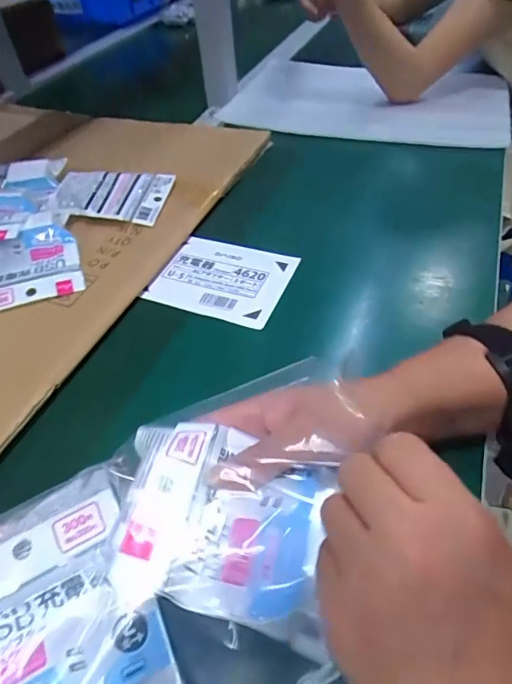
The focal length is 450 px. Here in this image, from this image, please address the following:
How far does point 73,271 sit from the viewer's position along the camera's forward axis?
0.439 m

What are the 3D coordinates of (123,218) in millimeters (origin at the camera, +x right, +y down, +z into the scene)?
(-144, -134, 491)

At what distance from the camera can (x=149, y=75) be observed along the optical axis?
4.680 ft

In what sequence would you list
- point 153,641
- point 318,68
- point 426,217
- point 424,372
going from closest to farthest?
1. point 153,641
2. point 424,372
3. point 426,217
4. point 318,68

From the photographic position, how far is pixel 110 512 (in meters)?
0.242

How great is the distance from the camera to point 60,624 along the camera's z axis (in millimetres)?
216

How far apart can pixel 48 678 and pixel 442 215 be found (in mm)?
759

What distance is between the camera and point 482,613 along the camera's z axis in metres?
0.141

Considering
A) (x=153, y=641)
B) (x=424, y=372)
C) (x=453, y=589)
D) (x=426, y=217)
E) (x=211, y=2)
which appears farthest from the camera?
(x=426, y=217)

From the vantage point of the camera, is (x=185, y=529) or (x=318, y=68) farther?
(x=318, y=68)

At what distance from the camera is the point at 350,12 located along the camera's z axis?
0.603 m

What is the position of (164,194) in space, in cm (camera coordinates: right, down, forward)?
(-10.7, -17.3, 53.1)

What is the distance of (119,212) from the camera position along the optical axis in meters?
0.497

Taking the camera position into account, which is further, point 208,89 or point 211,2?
point 208,89

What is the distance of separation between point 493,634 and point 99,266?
42.0 centimetres

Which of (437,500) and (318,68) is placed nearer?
(437,500)

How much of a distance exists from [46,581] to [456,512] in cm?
19.7

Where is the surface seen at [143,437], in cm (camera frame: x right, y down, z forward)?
(-6.6, 5.6, 26.5)

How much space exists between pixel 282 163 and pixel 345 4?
0.215 m

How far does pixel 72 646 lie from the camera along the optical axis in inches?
8.22

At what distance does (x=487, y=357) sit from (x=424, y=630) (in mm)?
182

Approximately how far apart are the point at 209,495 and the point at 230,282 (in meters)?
0.254

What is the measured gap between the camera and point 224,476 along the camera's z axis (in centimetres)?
23.5
